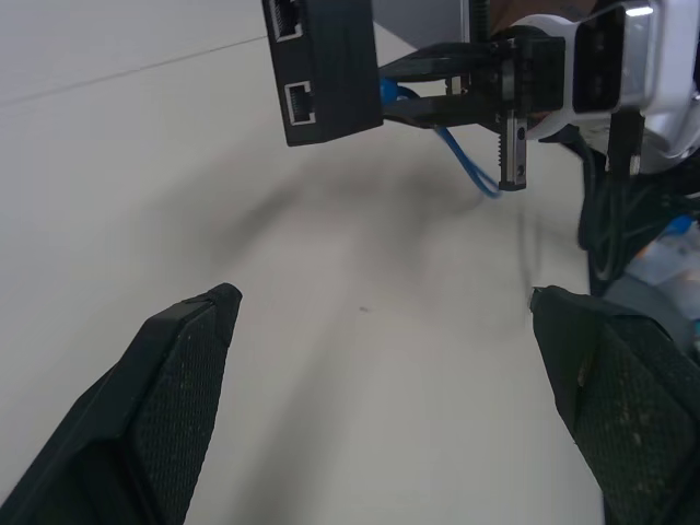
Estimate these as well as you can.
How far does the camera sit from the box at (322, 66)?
15.5 cm
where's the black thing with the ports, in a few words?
in the other gripper's jaws
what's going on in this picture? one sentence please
a robot arm holds a black box with network-style ports above a white surface, with a blue cable behind it and two dark gripper fingers in the foreground.
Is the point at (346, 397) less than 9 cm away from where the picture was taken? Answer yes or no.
no
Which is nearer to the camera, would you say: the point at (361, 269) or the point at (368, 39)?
the point at (368, 39)
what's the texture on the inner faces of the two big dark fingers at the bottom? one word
bumpy
